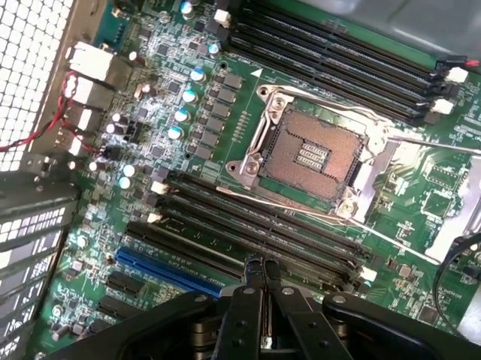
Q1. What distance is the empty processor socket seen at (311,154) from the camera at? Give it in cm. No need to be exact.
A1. That's 20 centimeters.

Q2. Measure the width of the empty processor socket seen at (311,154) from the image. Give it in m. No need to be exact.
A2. My estimate is 0.06 meters.

